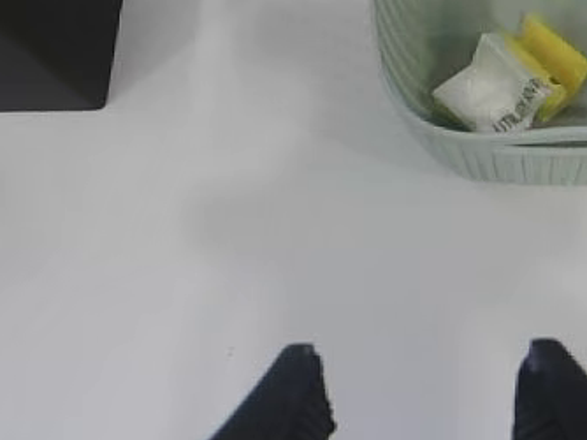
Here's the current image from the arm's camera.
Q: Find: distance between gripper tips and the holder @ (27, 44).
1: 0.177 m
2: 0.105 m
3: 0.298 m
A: 3
